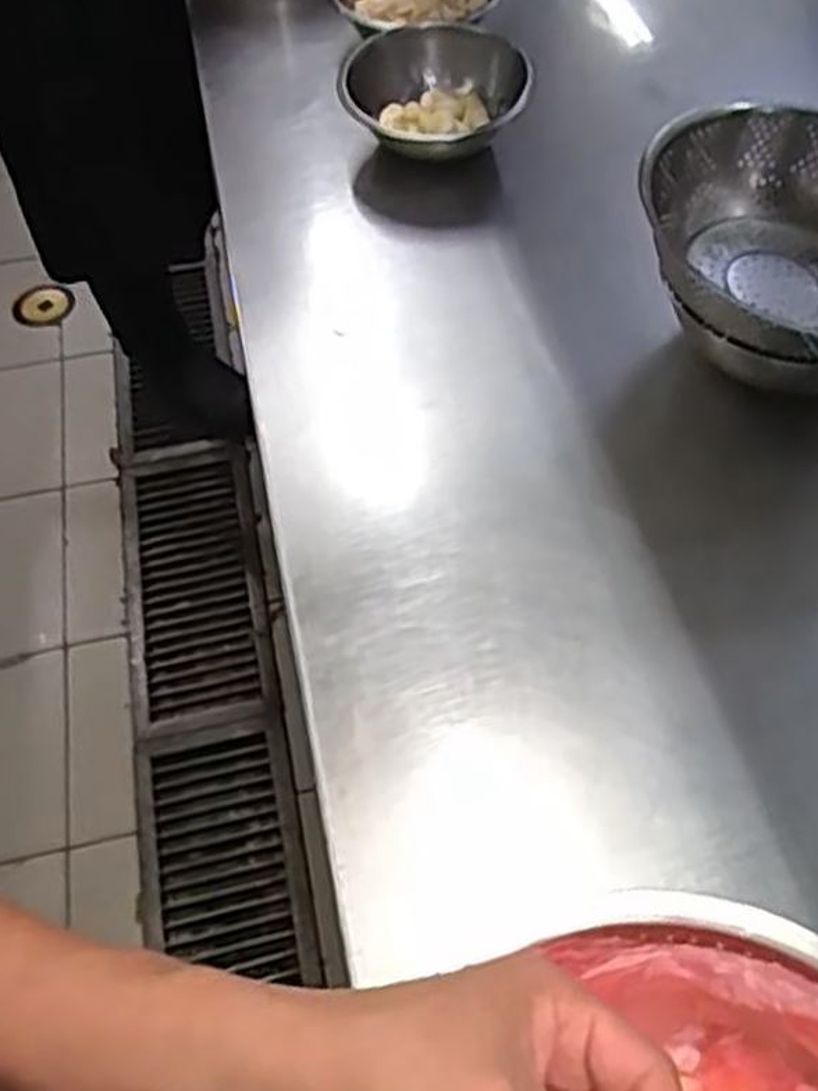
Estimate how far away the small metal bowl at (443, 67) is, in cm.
99.4
